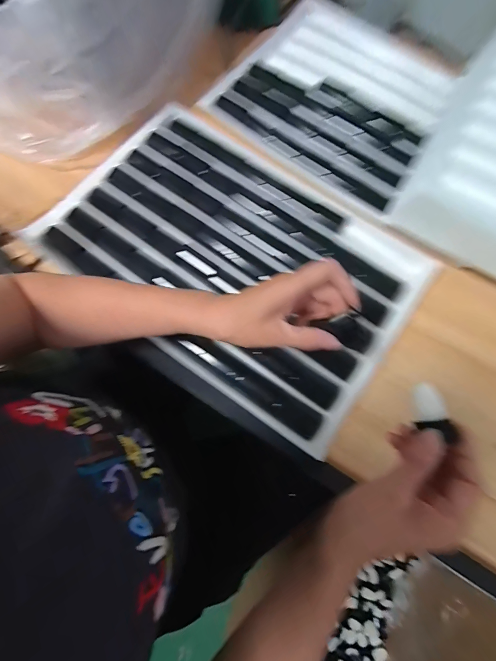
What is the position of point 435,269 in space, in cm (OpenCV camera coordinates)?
(27.1, -8.7, 42.3)

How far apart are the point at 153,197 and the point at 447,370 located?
1.659 ft

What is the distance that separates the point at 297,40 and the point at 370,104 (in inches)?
7.54

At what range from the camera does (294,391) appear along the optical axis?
0.38 meters

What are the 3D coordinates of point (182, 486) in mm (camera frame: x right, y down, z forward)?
(-105, 249, 469)

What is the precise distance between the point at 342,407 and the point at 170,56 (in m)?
0.59

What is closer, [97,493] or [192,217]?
[97,493]

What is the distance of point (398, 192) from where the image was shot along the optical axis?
1.419 ft

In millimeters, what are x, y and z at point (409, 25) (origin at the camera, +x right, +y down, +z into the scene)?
(296, -558, 537)

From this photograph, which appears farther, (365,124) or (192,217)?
(365,124)

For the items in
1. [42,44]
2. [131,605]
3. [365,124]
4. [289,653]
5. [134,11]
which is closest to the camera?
[131,605]

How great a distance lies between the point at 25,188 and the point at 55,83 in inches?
6.30

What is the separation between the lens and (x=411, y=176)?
430 millimetres

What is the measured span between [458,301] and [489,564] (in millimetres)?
328

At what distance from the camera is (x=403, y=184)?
0.44 meters

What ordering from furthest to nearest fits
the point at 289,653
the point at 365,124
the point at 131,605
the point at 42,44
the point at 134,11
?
the point at 365,124, the point at 134,11, the point at 42,44, the point at 289,653, the point at 131,605

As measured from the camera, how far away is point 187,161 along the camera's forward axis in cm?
46.3

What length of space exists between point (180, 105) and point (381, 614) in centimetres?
122.2

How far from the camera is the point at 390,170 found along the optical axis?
46.5cm

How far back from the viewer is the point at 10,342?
0.31 m

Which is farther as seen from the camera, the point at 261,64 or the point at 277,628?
the point at 261,64

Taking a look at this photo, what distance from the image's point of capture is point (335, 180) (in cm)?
46.6

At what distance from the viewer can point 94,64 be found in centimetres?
39.6
